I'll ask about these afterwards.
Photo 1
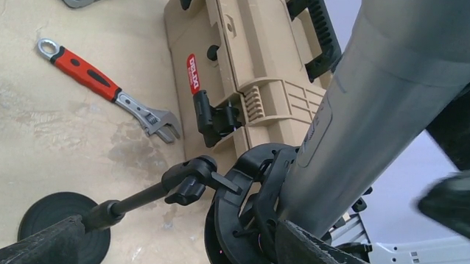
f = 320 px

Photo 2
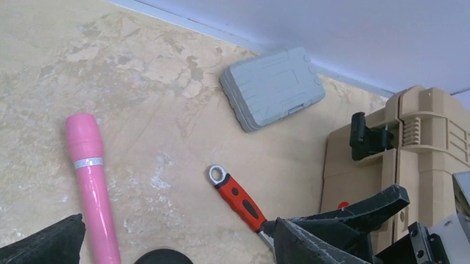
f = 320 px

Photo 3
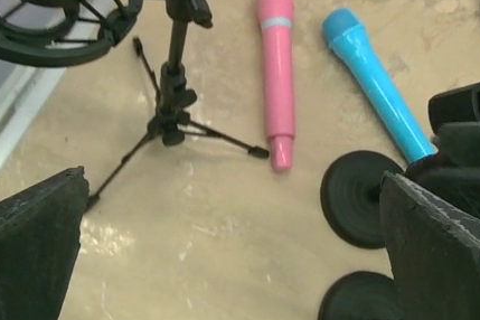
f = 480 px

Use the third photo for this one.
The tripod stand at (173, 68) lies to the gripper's left.
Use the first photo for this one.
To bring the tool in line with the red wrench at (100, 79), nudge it left.
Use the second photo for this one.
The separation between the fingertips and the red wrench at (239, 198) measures 37 cm.
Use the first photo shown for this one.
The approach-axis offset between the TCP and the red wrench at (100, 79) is 35 cm.
